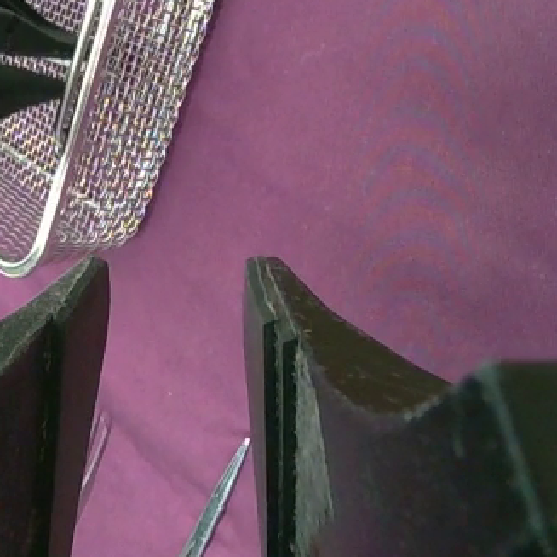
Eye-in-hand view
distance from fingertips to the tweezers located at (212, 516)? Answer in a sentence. The separation between the fingertips and the tweezers located at (212, 516) measures 20.2 centimetres.
